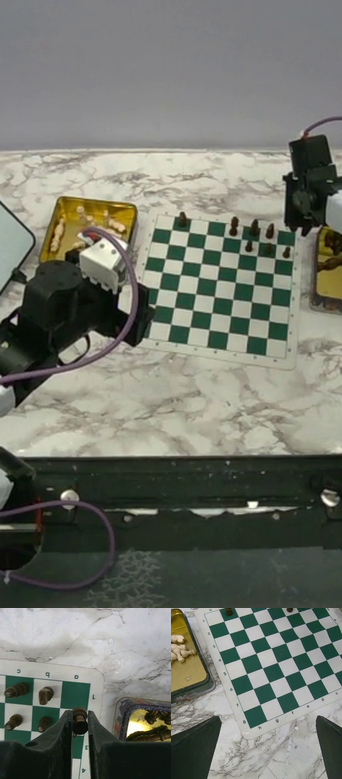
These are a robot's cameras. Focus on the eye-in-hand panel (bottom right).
What's the distance from the claw tips to the gold tray located at (172, 682)? Reply in plain English.

I estimate 27.6 cm.

